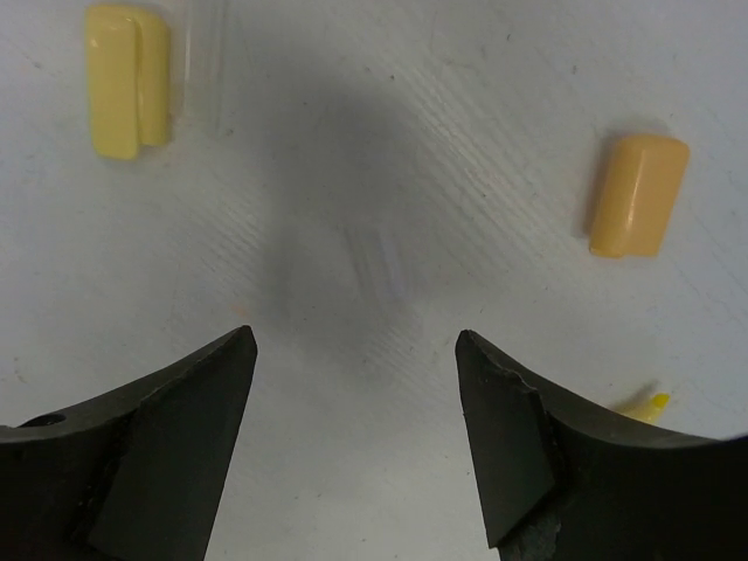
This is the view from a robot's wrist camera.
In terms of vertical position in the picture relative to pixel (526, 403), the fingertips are further up.
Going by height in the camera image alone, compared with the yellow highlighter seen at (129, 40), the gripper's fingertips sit lower.
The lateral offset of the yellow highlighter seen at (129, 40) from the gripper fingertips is 6.7 cm left.
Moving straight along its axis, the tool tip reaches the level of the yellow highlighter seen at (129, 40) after 5.9 cm.
